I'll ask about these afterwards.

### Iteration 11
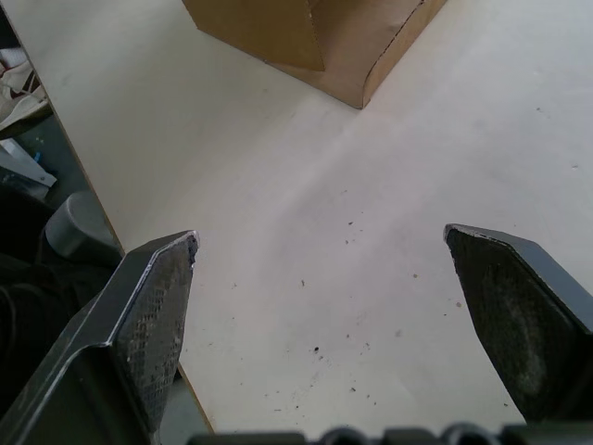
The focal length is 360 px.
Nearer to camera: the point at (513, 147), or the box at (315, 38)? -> The point at (513, 147).
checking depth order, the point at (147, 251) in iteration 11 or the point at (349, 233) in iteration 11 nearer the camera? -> The point at (147, 251) in iteration 11.
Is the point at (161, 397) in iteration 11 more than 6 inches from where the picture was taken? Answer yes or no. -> No.

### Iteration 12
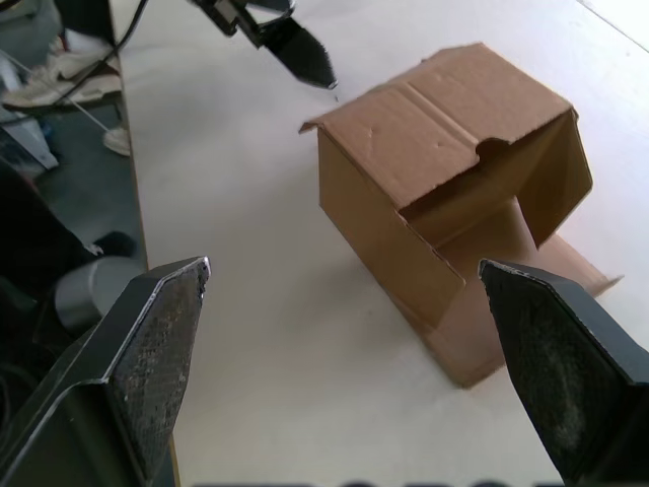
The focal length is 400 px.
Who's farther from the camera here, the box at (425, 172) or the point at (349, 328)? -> The point at (349, 328).
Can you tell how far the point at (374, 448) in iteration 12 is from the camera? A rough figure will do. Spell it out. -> Seven inches.
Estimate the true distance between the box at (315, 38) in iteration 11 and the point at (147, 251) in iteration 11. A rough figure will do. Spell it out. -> Five inches.

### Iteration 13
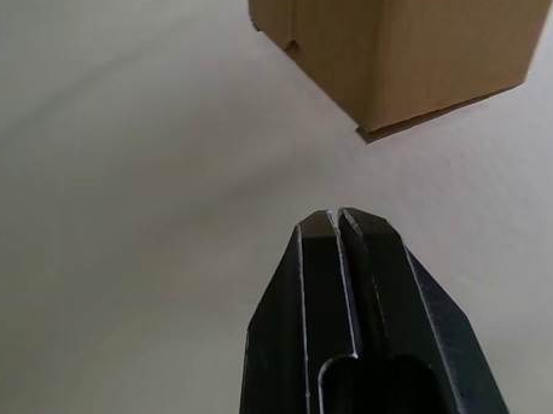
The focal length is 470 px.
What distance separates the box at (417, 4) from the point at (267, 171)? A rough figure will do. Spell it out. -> Four inches.
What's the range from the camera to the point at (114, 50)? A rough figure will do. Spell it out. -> Nine inches.
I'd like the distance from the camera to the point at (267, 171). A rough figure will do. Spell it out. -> Eight inches.
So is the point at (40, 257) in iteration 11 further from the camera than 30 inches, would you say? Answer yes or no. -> No.
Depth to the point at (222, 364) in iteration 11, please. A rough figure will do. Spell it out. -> Six inches.
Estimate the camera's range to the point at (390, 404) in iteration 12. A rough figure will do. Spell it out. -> Eight inches.
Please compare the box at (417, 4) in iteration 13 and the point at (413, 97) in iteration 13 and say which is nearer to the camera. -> The box at (417, 4) in iteration 13.
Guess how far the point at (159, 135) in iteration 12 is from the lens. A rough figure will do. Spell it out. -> Twelve inches.
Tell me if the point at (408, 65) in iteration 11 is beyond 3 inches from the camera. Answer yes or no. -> Yes.
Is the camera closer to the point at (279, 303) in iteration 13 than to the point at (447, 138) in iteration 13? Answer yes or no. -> Yes.
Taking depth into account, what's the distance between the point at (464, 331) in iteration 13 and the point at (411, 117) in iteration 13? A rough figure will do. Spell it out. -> Six inches.
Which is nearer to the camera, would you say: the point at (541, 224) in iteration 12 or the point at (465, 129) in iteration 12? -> The point at (465, 129) in iteration 12.
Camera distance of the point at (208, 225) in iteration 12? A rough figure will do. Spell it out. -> Ten inches.
